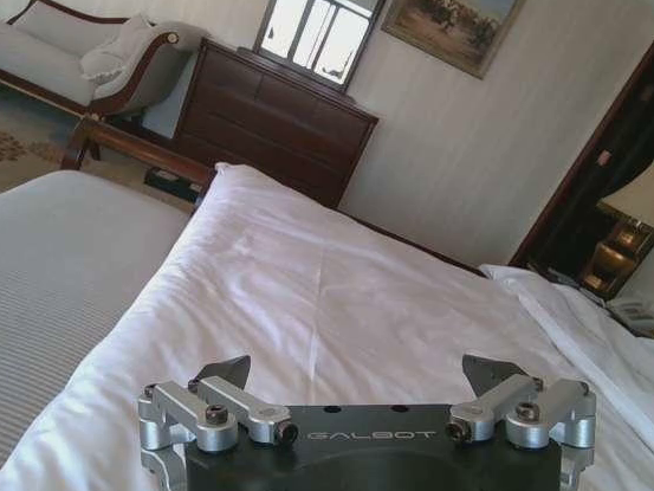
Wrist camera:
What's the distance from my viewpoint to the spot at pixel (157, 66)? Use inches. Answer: 106.6 inches, roughly.
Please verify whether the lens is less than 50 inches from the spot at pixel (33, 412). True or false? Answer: True
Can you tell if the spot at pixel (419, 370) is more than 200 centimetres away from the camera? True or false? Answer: False
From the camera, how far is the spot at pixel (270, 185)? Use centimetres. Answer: The depth is 154.2 centimetres.
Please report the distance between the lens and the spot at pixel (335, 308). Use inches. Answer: 38.6 inches or so.
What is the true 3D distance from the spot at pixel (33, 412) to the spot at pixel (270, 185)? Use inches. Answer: Approximately 39.3 inches.
